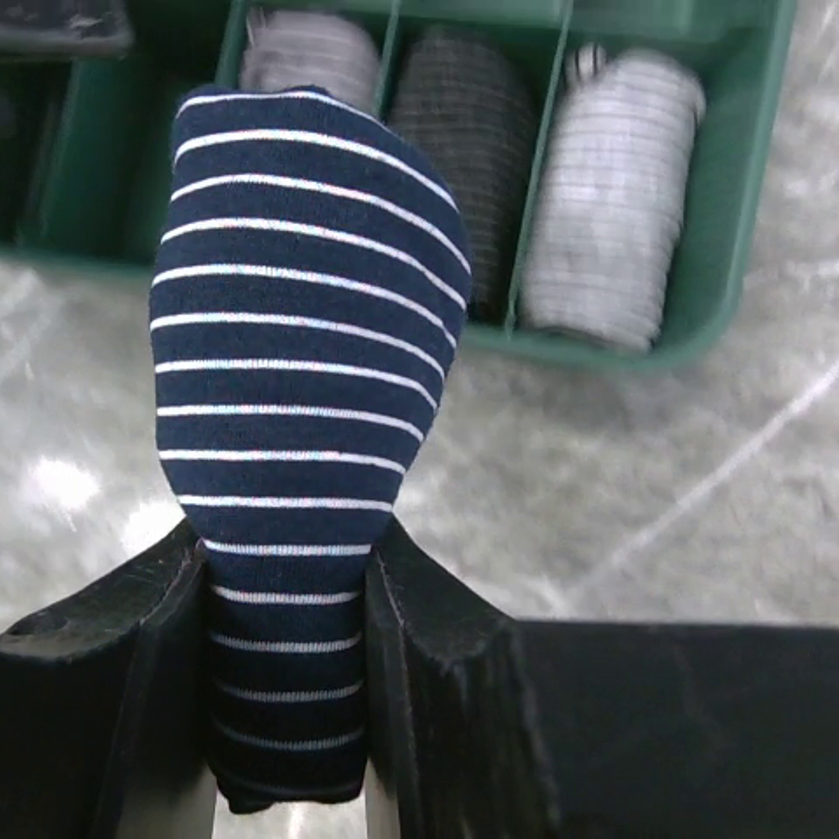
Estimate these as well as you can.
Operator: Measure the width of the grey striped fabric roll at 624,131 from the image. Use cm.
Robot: around 5.1 centimeters
